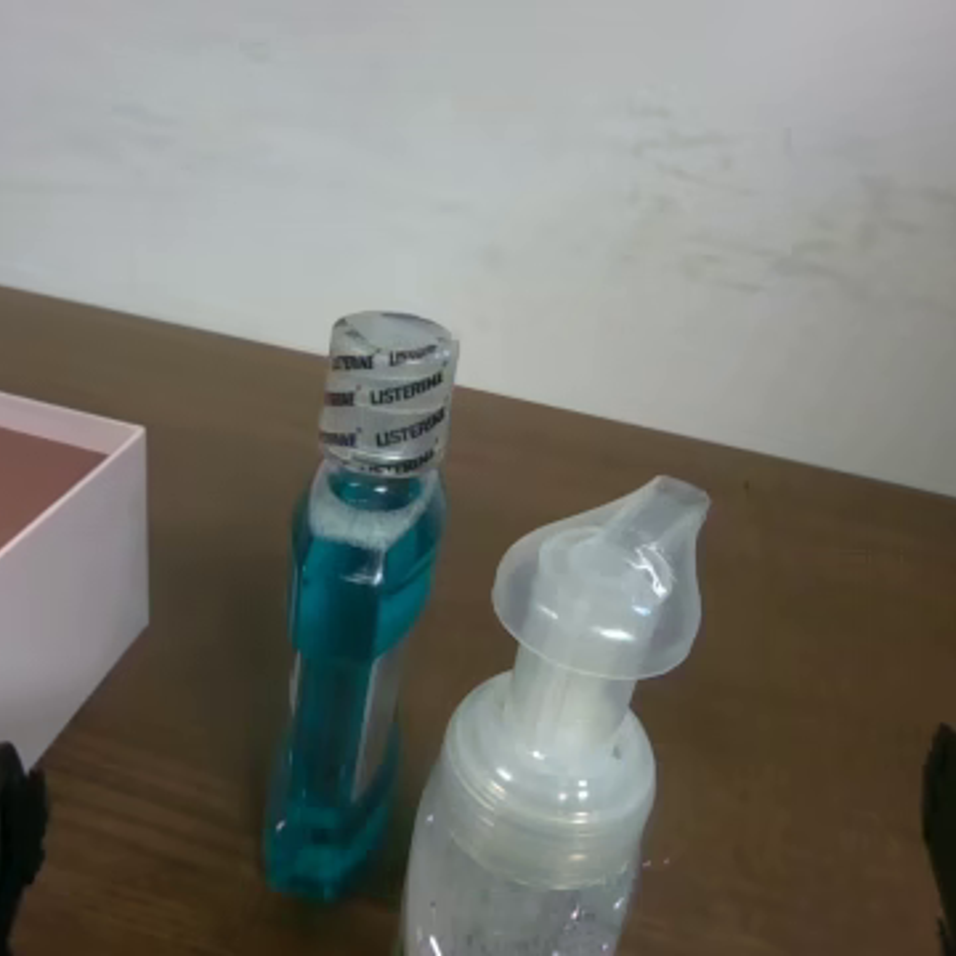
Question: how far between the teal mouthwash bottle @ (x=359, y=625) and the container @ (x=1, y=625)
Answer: 11.6 centimeters

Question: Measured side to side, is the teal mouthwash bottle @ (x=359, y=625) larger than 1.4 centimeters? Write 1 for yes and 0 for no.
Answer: 1

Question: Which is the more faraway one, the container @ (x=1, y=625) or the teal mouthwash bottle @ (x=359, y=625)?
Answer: the container

